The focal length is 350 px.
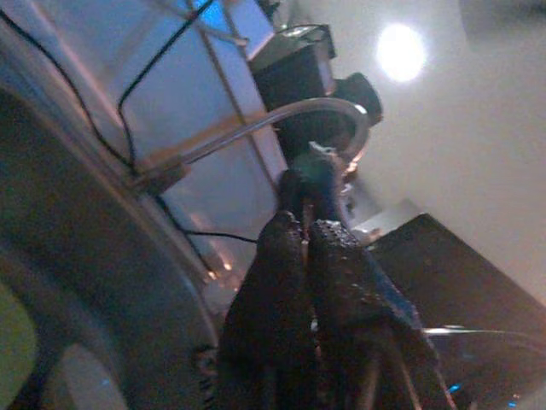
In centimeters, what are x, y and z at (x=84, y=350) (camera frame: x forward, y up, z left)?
(45.1, -19.2, 25.2)

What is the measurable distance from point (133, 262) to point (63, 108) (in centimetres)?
22.6

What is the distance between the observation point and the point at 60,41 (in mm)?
403

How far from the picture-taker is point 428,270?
1.862ft

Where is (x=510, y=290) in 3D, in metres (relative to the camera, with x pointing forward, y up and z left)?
(0.502, -0.126, -0.352)

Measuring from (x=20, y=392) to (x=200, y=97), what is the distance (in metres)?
0.41

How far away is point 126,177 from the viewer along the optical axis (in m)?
0.48

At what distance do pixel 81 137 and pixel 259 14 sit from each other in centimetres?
27.0

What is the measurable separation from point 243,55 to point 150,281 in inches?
14.04

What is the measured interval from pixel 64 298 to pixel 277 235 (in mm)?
503

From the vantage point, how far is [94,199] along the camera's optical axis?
43.0cm

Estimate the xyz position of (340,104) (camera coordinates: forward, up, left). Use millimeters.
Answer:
(444, 132, -87)

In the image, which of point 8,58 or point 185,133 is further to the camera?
point 185,133

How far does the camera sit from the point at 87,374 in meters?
0.43

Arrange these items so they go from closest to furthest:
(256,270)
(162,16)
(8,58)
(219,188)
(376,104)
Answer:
(256,270) < (8,58) < (162,16) < (219,188) < (376,104)

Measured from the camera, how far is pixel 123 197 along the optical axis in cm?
45.5

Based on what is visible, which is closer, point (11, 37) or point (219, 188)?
point (11, 37)

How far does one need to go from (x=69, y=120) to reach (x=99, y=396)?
0.35 m

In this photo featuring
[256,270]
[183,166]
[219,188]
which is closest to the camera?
[256,270]

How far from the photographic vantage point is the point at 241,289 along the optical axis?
0.07 metres

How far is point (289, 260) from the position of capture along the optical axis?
6.8 centimetres

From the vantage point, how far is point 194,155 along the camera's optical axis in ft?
1.62

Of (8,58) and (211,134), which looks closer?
(8,58)
